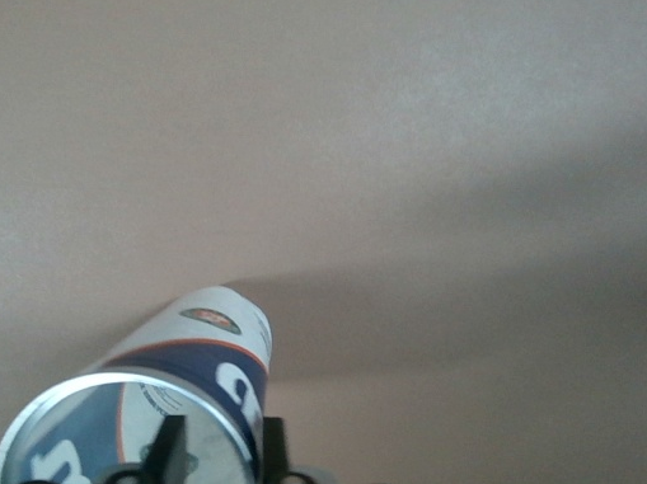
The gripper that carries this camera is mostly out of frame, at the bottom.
To face the can seen at (205,348) head-on, the arm should shift in its camera frame up.
The left/right gap between the gripper fingers and the can seen at (205,348) measures 7 mm left.
Looking through the camera, the can seen at (205,348) is about 183 mm away.
